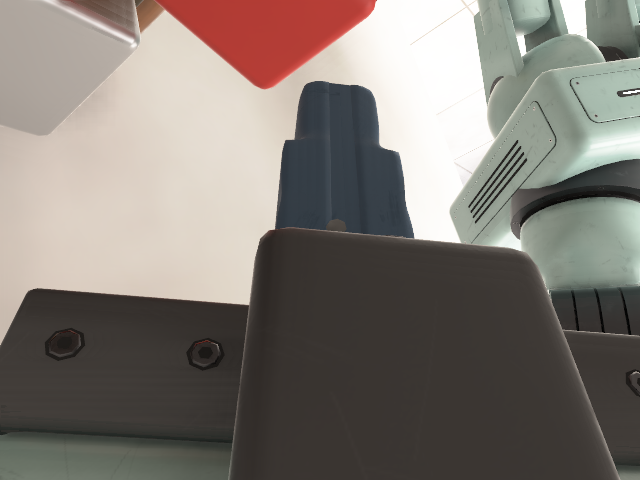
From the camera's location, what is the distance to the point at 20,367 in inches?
2.55

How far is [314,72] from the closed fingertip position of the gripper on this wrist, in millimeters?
714

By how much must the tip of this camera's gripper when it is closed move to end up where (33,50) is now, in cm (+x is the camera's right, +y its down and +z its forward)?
(-13.6, -5.4, 9.0)

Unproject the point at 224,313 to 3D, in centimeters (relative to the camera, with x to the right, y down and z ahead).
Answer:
(-1.3, 1.0, 7.4)

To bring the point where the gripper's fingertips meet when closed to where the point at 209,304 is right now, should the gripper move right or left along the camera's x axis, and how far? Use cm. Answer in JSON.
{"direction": "left", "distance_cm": 1.9}

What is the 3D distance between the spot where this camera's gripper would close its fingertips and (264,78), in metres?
0.11

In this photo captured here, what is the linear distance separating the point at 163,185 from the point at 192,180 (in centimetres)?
3.8

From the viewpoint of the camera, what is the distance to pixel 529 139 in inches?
21.88

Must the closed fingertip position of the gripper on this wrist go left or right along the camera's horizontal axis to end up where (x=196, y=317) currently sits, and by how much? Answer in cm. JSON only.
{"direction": "left", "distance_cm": 2.1}

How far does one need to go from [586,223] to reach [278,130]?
0.37 meters

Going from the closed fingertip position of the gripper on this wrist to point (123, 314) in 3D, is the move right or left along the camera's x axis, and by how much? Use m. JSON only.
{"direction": "left", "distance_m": 0.030}

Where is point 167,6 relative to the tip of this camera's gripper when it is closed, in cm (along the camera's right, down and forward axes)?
(-6.6, -6.3, 6.3)

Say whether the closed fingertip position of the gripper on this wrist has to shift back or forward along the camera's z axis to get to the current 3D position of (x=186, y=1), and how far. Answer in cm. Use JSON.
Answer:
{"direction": "forward", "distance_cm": 6.1}

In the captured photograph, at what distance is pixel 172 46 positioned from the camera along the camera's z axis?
0.57 meters

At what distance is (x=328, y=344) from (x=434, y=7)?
1731 millimetres

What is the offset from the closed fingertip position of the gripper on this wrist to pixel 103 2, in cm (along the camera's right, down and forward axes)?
(-10.5, -7.8, 9.3)

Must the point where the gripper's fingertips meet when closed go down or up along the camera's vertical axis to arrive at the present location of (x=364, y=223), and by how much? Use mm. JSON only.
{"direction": "down", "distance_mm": 30}

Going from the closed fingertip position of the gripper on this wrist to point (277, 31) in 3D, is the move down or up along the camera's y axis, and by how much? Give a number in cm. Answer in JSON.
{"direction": "up", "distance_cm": 5.6}

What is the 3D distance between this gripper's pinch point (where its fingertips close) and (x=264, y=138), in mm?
496

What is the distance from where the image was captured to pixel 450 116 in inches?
88.06
